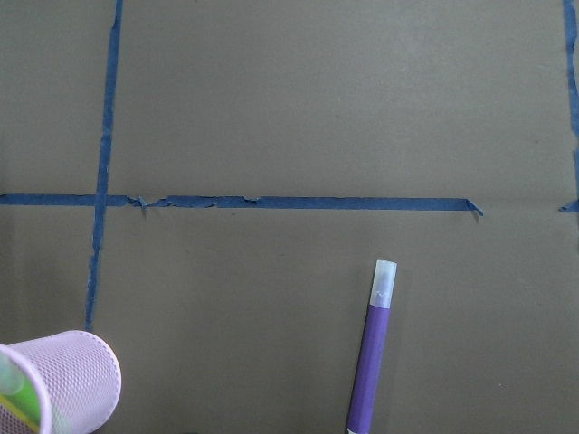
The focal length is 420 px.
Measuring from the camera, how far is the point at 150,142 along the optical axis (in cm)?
36.3

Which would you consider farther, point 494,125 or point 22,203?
point 22,203

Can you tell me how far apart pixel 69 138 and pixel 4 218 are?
0.089 metres

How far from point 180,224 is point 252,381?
139 millimetres

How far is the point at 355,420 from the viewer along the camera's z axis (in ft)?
1.019

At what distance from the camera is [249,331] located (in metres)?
0.333

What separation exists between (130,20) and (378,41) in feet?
0.738

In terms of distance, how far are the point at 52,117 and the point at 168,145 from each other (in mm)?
113

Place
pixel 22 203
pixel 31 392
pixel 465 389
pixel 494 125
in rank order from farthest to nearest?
1. pixel 22 203
2. pixel 494 125
3. pixel 465 389
4. pixel 31 392

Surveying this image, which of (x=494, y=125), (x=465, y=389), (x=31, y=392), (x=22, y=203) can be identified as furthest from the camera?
(x=22, y=203)

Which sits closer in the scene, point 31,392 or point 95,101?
point 31,392

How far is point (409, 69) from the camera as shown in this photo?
0.354 metres

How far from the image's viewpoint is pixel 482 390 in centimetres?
31.3

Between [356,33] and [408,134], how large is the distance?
0.101 m

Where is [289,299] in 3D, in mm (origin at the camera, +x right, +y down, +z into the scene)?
(-1, 67, 334)

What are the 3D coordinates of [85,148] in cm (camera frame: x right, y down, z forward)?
(-18.0, -5.9, 36.7)

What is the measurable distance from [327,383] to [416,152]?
7.78 inches

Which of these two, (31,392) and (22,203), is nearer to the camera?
(31,392)

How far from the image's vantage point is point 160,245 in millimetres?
349

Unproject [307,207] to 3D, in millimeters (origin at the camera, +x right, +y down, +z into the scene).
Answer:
(14, -7, 344)

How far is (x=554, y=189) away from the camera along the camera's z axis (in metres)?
0.330

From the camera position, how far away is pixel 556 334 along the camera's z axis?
315mm

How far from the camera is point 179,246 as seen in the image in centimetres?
34.8
